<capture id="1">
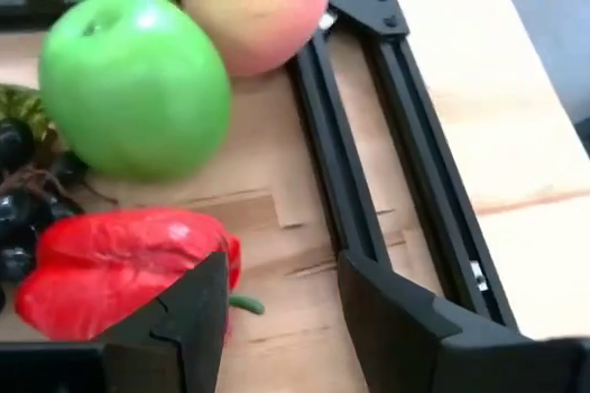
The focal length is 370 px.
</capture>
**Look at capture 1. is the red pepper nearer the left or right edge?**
Left

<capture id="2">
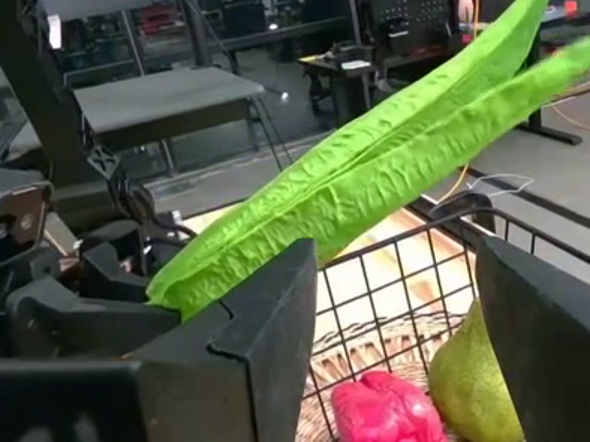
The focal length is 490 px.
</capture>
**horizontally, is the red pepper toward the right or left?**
Right

